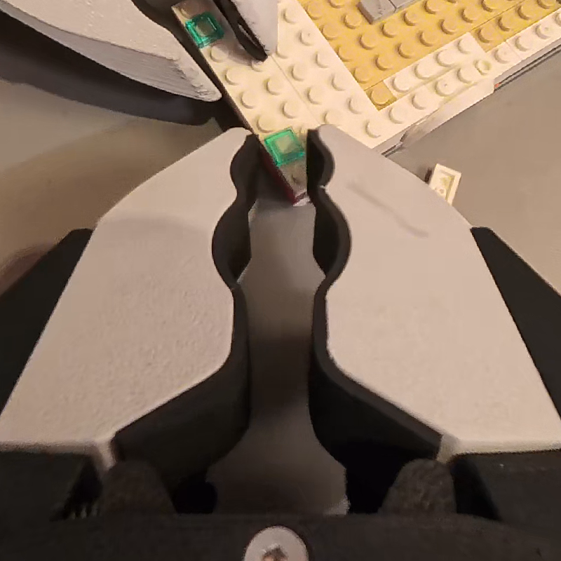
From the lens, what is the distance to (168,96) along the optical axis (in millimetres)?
166

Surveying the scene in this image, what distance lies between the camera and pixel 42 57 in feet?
0.539

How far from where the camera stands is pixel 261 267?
6.36 inches

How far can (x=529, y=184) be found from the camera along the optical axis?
171mm

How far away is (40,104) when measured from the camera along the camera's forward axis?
0.163 metres

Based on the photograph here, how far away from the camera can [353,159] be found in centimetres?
11.1

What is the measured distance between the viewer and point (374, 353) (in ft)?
0.251

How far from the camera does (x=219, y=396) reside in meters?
0.075

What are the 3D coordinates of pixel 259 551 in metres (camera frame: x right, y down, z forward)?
(-0.002, 0.023, 0.057)

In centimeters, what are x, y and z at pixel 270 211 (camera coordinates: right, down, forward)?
(-0.3, -2.2, 16.4)

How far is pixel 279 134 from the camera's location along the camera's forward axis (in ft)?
0.468
